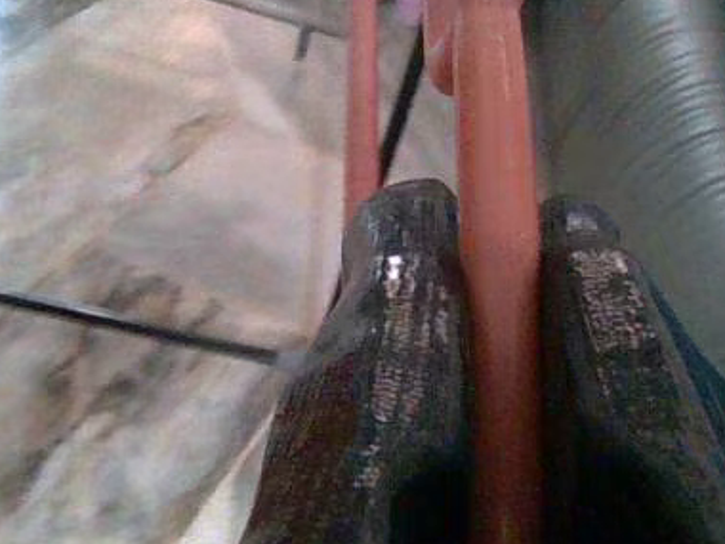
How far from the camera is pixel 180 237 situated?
1.020m

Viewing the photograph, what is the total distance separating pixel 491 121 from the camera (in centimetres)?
8.0

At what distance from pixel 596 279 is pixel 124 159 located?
107.2cm

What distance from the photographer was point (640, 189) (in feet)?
2.480

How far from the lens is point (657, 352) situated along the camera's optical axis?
0.210 feet

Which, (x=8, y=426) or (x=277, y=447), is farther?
(x=8, y=426)

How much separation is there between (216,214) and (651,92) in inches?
22.87

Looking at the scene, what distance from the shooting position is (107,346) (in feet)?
2.982

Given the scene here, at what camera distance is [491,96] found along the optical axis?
3.18 inches

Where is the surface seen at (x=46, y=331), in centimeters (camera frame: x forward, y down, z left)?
(90.1, 6.6, 35.6)

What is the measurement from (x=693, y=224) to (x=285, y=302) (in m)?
0.523

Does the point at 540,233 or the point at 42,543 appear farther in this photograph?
the point at 42,543

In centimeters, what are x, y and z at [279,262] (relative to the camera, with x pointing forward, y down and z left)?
(104.0, -1.4, 10.9)

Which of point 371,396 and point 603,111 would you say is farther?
point 603,111

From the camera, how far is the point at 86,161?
1054 mm

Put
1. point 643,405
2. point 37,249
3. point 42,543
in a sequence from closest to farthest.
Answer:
point 643,405
point 42,543
point 37,249

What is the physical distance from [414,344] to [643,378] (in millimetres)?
19

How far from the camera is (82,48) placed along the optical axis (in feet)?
3.862

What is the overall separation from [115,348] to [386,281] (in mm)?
889

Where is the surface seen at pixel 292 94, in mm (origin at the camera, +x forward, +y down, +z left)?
(1246, -289, 112)

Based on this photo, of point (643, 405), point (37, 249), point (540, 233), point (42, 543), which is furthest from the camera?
point (37, 249)

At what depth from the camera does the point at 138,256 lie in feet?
3.238

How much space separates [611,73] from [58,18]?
84.5cm
